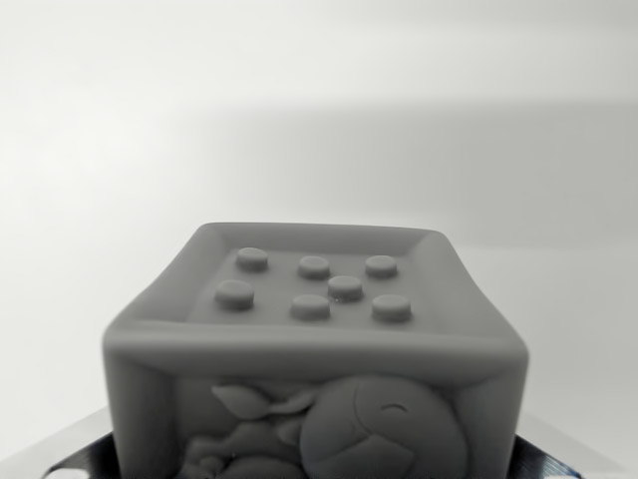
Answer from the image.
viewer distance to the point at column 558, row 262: 23.5 centimeters.
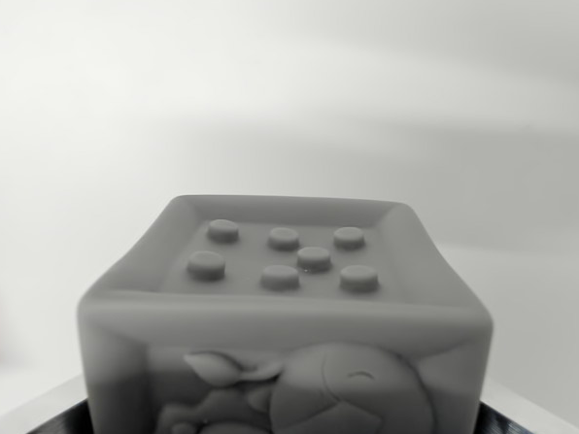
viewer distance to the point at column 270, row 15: 21.9 centimeters.
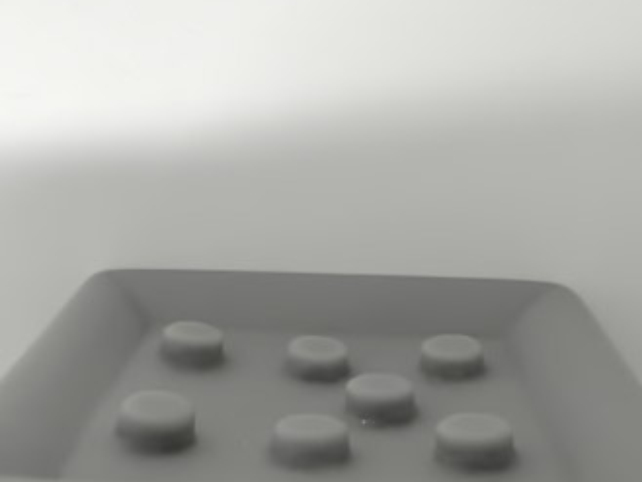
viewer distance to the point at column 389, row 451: 8.2 centimeters.
